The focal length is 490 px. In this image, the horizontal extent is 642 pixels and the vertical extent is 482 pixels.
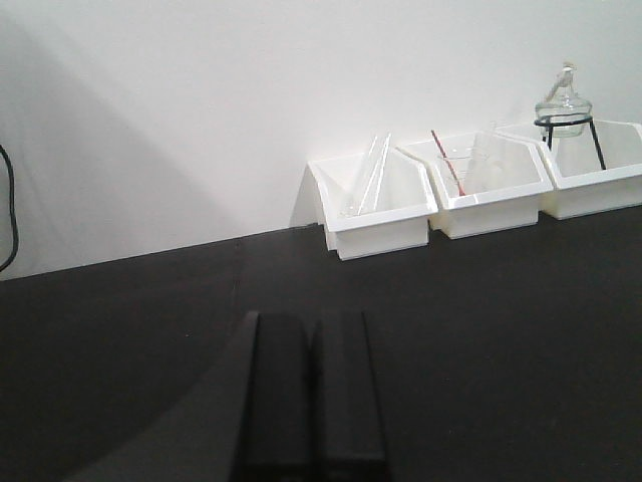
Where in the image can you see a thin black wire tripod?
[597,146]

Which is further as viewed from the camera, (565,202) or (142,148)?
(142,148)

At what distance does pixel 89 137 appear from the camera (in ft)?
2.722

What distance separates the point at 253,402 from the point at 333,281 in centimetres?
56.5

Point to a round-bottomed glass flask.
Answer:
(564, 100)

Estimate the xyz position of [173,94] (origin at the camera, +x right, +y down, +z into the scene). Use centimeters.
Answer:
(-22.8, -20.4, 82.4)

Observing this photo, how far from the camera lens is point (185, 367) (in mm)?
507

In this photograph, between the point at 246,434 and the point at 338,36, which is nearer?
the point at 246,434

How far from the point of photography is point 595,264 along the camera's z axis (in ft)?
1.865

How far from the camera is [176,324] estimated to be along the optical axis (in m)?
0.603

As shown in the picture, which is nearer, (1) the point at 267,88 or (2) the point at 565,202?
(2) the point at 565,202

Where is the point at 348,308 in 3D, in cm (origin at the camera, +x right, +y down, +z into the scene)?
(4.3, 10.4, 56.4)

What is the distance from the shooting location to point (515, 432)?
35.0 centimetres

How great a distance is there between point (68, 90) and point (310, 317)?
56.0 centimetres

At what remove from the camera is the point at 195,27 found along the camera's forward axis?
79.9 cm

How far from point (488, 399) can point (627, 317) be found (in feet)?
0.573

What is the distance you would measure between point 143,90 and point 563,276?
2.205 ft

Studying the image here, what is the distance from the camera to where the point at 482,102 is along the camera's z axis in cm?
87.9

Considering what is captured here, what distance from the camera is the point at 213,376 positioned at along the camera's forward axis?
90mm
